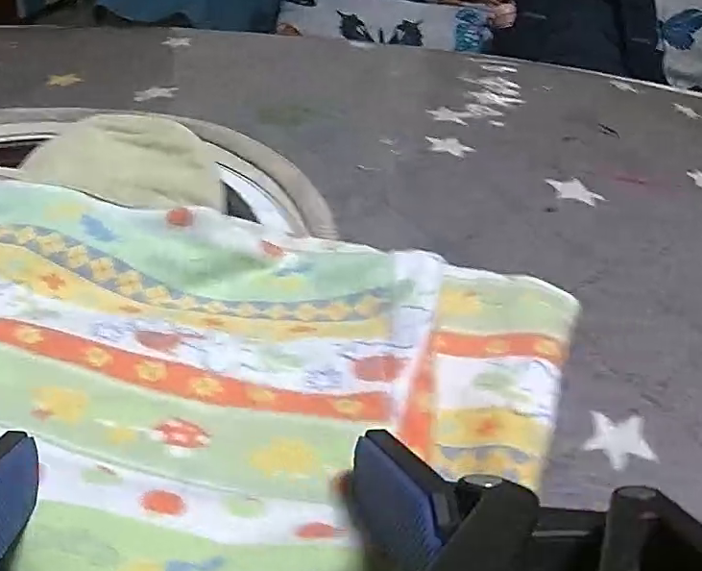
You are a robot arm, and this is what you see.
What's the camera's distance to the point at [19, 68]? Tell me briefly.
Approximately 44.9 centimetres.
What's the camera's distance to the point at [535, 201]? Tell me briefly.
Approximately 33.1 centimetres.
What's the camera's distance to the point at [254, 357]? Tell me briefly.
Approximately 20.3 centimetres.
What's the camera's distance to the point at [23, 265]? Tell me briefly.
Approximately 21.7 centimetres.
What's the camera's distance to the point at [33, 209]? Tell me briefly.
Approximately 23.6 centimetres.
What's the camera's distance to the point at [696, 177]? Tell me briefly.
Approximately 37.7 centimetres.
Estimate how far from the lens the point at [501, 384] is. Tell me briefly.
Approximately 20.2 centimetres.
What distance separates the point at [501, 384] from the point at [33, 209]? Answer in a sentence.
My estimate is 17.0 centimetres.
